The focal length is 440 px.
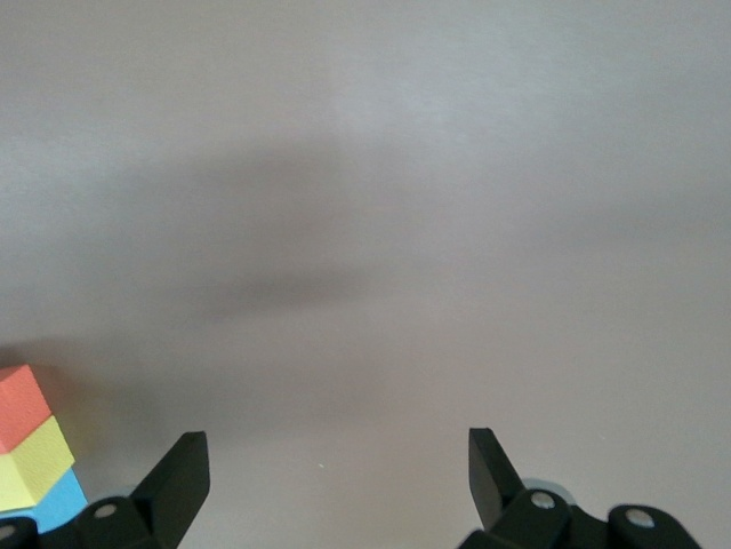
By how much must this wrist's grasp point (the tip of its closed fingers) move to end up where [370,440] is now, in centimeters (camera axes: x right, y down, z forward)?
(1.3, 11.7, 31.0)

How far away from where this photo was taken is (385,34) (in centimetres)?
35.3

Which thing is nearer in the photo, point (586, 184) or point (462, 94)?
point (462, 94)

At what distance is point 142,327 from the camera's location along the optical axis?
0.430m

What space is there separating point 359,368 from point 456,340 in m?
0.101

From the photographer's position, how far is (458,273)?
41.6 centimetres

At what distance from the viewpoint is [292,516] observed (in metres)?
0.506

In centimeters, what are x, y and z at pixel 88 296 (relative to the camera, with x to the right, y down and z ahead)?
(-26.8, 2.0, 42.0)

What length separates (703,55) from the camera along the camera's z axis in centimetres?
35.8

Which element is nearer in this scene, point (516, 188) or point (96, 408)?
point (516, 188)

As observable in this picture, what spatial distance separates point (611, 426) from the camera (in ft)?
1.539

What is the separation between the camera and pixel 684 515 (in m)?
0.507

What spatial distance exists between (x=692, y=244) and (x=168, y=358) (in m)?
0.516

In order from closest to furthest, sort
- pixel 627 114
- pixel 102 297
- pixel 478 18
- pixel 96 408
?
pixel 478 18 → pixel 627 114 → pixel 102 297 → pixel 96 408

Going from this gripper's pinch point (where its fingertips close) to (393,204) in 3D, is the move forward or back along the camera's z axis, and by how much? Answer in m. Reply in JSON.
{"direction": "forward", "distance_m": 0.231}

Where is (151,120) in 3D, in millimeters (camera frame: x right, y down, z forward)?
(-184, -132, 372)

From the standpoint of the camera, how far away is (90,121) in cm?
37.2

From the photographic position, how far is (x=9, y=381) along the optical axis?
420 mm

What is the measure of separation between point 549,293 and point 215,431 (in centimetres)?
37.1

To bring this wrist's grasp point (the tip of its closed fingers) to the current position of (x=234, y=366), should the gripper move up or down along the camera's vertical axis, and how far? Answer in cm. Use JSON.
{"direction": "down", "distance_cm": 3.1}

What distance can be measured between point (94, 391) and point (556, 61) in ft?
1.759

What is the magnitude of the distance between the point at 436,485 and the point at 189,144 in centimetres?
43.2

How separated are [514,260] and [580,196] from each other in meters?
0.080

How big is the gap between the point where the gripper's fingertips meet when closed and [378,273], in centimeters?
26.0

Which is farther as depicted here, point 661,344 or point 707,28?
point 661,344

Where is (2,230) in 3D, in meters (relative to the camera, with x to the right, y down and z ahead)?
(-0.333, -0.042, 0.399)

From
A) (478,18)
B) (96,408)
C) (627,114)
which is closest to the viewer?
(478,18)
